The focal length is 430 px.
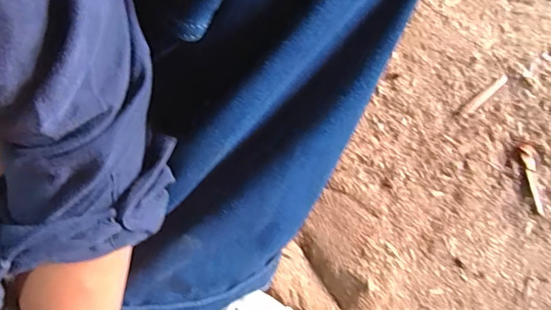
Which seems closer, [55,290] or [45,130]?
[45,130]

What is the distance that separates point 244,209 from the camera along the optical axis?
0.297 m

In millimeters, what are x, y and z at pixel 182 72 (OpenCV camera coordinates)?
(-51, -45, 235)

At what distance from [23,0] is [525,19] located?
711 millimetres

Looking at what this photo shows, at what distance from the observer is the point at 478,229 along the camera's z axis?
0.542 m

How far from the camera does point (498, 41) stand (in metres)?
0.640

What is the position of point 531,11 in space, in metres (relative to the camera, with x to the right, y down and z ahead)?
(0.394, -0.221, 0.658)

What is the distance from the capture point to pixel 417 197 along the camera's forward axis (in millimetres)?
548

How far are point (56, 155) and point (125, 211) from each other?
0.047 m

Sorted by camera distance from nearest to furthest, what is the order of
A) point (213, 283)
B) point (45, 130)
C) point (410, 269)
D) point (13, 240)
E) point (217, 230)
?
point (45, 130), point (13, 240), point (217, 230), point (213, 283), point (410, 269)

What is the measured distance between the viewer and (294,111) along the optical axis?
0.269 metres

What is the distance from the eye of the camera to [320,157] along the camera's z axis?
0.292 m

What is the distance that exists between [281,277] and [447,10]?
1.545 ft

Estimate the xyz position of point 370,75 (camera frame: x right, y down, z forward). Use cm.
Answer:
(5.9, -5.0, 26.7)

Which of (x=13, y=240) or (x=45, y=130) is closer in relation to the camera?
(x=45, y=130)

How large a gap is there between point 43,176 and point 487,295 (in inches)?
19.78

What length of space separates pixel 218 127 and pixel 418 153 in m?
0.388

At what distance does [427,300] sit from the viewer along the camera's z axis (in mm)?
504

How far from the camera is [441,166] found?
563 mm

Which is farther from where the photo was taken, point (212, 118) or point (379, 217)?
point (379, 217)

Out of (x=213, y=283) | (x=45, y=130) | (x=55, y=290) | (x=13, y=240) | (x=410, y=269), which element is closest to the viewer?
(x=45, y=130)

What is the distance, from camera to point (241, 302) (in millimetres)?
399

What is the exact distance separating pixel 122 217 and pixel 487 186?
0.490m
